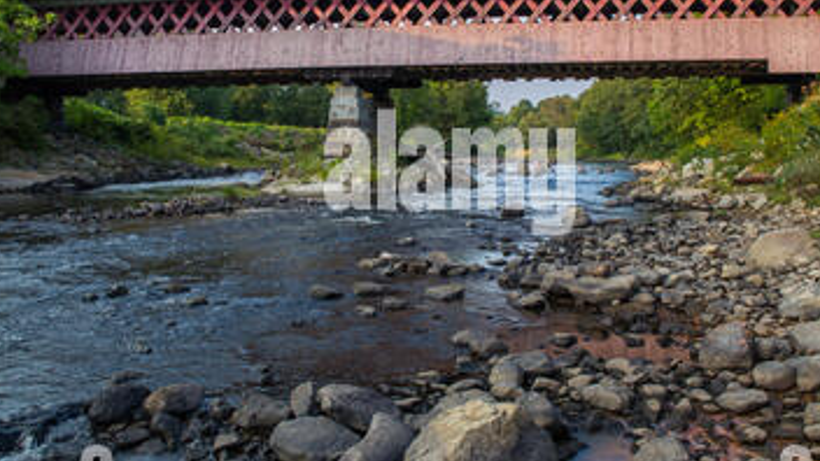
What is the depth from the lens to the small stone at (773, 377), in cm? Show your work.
Opposite edges: (751, 375), (795, 375)
True size parallel to the image plane ≈ 29.6 cm
Size in the image = 795 - 751 = 44 px
Focal length ≈ 560 px
Depth = focal length × true size / size in the image = 560 × 29.6 / 44 = 376.7 cm
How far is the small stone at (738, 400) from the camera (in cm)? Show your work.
Opposite edges: (715, 400), (768, 400)
True size parallel to the image plane ≈ 33.5 cm
Size in the image = 768 - 715 = 53 px
Depth = focal length × true size / size in the image = 560 × 33.5 / 53 = 354.0 cm
